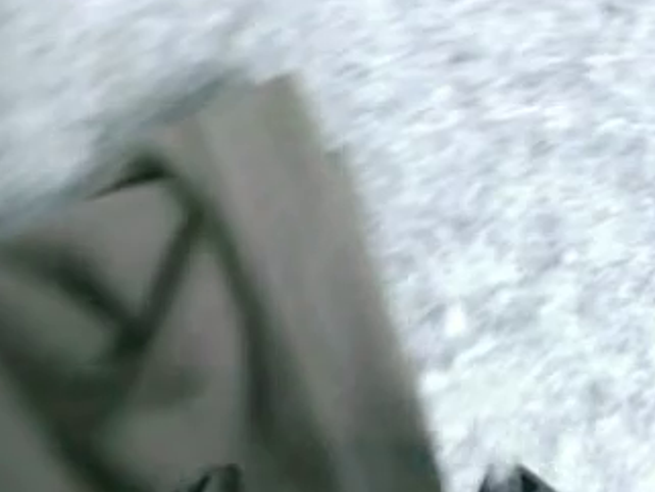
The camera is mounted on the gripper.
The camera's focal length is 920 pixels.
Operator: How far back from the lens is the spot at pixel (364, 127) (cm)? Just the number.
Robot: 16.3
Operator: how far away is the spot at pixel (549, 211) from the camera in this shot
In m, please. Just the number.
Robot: 0.160
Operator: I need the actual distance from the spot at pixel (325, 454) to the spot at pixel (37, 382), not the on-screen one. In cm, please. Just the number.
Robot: 4.4
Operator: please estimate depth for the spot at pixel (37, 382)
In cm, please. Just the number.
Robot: 13.8
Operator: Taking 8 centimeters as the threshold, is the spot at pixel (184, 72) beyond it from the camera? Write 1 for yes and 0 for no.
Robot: 1
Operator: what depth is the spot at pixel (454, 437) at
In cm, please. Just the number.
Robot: 15.4
